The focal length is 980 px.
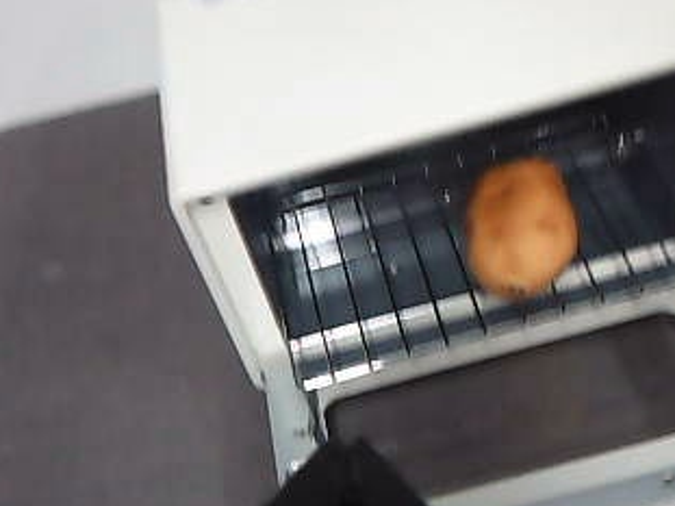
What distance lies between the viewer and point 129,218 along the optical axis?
0.82 metres

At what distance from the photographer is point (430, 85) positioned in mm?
519

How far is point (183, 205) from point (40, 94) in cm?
48.9

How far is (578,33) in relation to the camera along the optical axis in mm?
523

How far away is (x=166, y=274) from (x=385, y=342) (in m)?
0.22

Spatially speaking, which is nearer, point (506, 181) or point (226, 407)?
point (506, 181)

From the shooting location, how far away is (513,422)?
0.61 m

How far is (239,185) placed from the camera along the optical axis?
19.87 inches

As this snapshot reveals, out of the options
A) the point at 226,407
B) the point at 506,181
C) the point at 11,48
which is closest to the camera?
the point at 506,181

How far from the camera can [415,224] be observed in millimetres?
691

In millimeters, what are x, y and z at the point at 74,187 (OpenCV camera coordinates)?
(-230, -57, 865)

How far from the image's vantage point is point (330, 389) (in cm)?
62.5

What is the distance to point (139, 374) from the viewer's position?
701 millimetres

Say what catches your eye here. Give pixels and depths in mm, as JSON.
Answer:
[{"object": "potato", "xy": [521, 226], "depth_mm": 535}]

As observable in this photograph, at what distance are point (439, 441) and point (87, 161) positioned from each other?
0.45 meters

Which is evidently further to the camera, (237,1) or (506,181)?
(237,1)

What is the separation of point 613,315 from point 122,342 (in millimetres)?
350

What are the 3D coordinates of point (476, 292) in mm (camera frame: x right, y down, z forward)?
(90, 25, 634)
